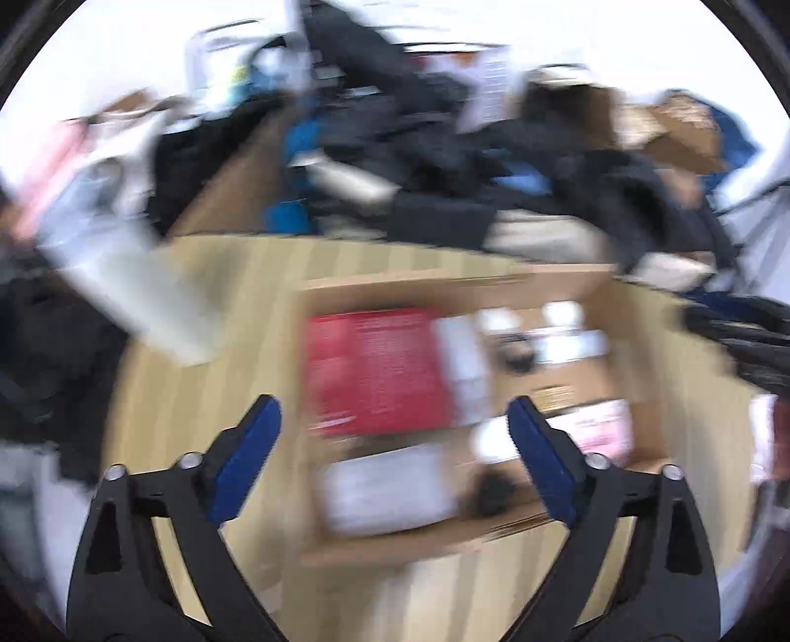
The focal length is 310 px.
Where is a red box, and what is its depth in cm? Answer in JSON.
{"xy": [374, 375], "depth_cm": 23.8}
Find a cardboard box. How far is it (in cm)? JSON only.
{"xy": [621, 375], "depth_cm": 24.6}
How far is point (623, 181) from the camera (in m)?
0.273
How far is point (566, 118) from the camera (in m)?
0.447
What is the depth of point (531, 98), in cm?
49.6
